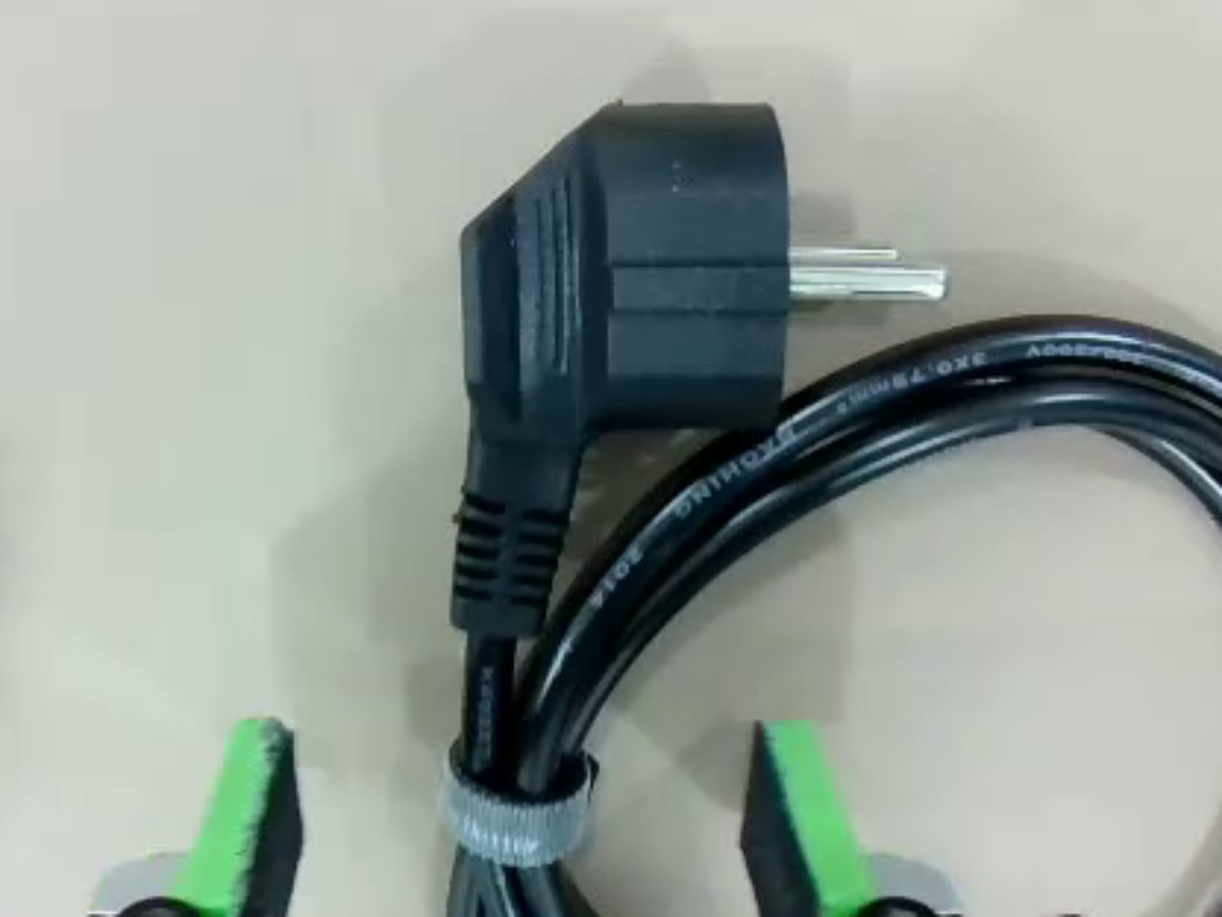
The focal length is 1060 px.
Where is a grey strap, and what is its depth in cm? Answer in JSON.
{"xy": [512, 809], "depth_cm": 13.8}
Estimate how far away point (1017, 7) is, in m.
0.118
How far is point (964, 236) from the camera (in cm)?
12.8
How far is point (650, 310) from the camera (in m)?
0.104
